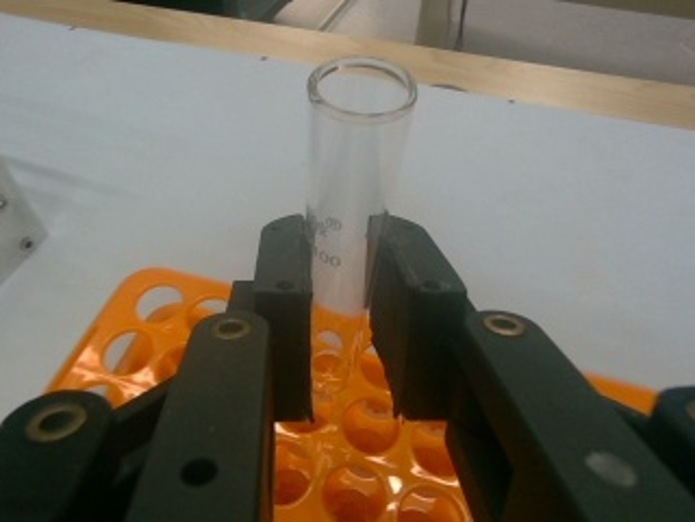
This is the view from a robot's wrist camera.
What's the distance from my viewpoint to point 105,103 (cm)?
34.5cm
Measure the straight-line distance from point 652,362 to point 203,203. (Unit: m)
0.246m
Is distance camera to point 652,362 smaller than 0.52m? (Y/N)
Y
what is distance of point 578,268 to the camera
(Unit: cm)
25.9cm
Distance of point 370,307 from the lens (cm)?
9.8cm
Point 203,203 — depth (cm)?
28.1cm
